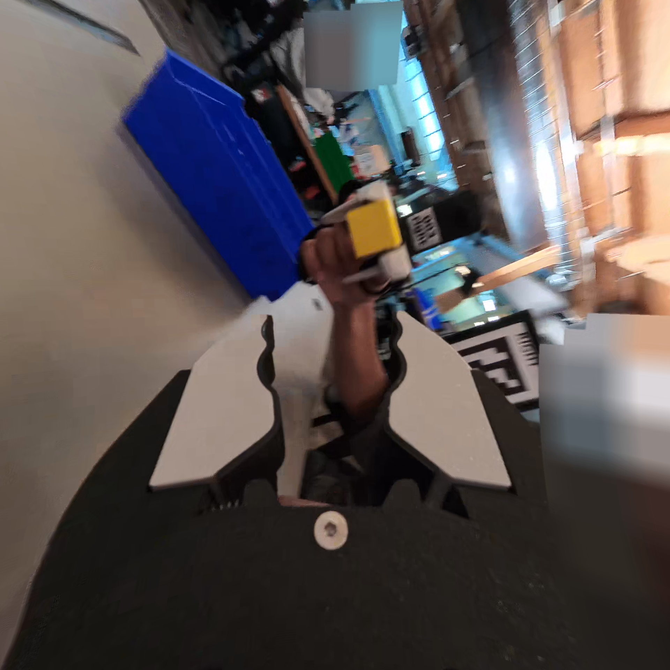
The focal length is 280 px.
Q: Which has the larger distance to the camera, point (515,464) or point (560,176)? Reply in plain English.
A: The more distant is point (560,176).
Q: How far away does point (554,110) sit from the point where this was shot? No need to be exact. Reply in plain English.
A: The depth is 2.8m.
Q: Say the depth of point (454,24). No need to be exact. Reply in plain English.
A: I'd say 4.6m.
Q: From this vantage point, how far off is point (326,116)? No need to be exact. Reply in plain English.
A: Point (326,116) sits about 1.9m away.
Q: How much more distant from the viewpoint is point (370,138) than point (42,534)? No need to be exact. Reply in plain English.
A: Roughly 4.7m.
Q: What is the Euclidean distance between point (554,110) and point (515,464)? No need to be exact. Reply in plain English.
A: Looks like 4.2m.
